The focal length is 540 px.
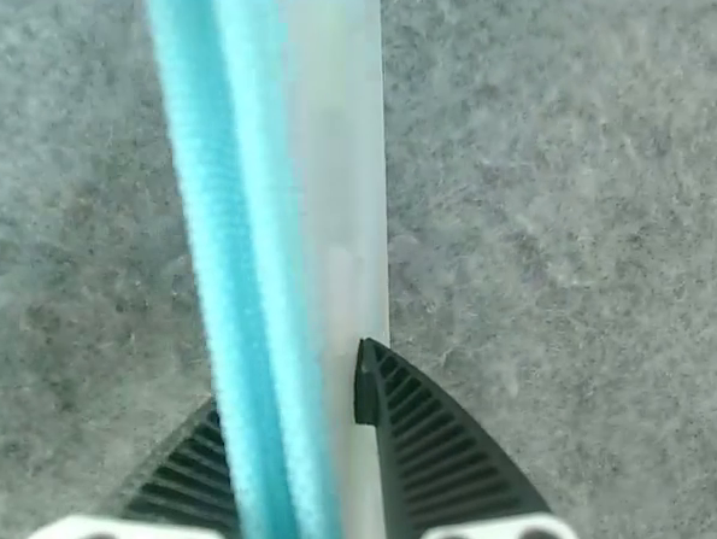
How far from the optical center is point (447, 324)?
194 millimetres

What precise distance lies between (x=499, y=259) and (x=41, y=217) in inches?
5.96

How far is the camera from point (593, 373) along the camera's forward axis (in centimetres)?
20.3

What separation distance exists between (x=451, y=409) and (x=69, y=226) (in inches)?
5.39

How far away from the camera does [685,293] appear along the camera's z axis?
0.201m

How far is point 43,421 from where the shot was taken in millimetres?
186

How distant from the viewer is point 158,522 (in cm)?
8.0

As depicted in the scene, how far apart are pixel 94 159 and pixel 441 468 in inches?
5.67

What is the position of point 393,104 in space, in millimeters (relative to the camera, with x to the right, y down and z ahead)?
(12, -55, 180)

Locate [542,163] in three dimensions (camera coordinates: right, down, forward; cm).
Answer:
(6.4, -3.7, 18.8)

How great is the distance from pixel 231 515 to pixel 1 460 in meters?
0.146

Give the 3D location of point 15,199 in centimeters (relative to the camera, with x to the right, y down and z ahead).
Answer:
(-10.7, -2.2, 17.4)

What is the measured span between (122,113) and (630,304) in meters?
0.187

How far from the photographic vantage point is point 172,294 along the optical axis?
183mm

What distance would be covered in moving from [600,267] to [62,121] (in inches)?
7.36

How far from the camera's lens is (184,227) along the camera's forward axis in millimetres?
181

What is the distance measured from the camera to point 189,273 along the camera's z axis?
18.3cm

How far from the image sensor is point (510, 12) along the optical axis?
179 millimetres
